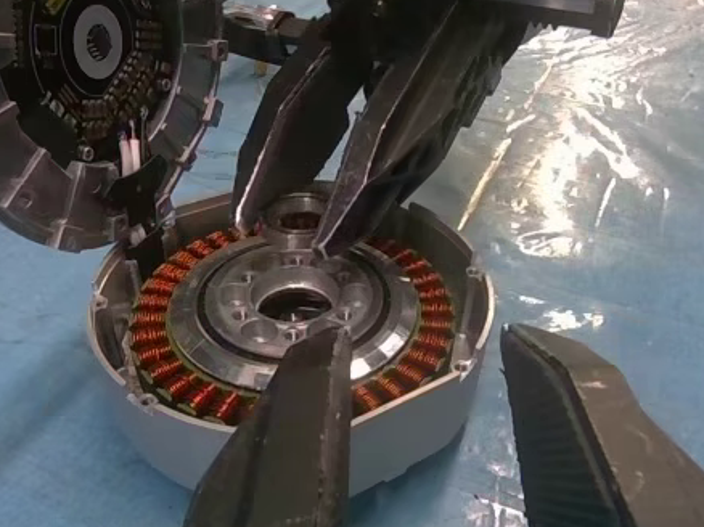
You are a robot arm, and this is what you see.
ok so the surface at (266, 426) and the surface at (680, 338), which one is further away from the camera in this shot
That's the surface at (680, 338).
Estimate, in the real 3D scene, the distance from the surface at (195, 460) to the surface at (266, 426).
Just about 2.5 inches.
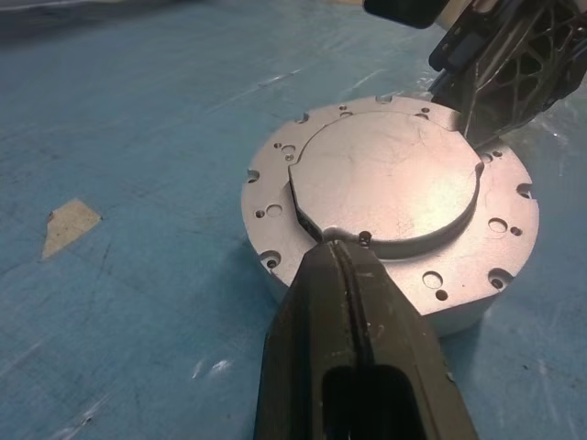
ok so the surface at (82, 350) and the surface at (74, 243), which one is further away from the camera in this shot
That's the surface at (74, 243).
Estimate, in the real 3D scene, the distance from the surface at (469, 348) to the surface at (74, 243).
Just about 6.3 inches.
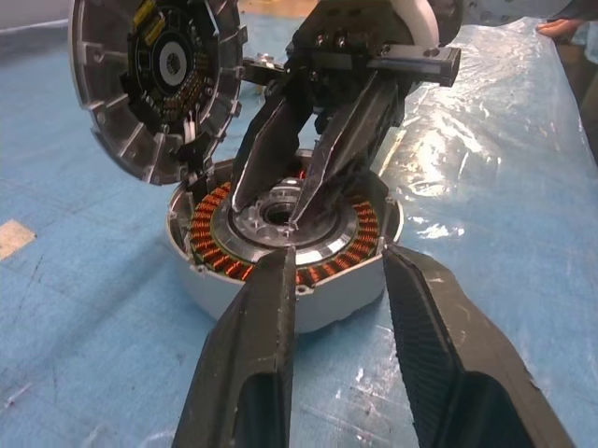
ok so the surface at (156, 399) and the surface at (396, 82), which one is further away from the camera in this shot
That's the surface at (396, 82).
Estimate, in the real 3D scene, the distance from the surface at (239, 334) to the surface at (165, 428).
Just about 2.9 inches.
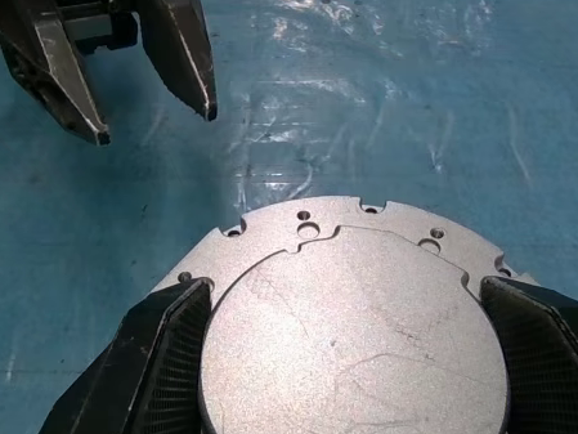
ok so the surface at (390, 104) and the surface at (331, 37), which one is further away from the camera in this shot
That's the surface at (331, 37).
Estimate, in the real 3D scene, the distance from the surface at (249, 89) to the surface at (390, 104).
Just about 2.4 inches.
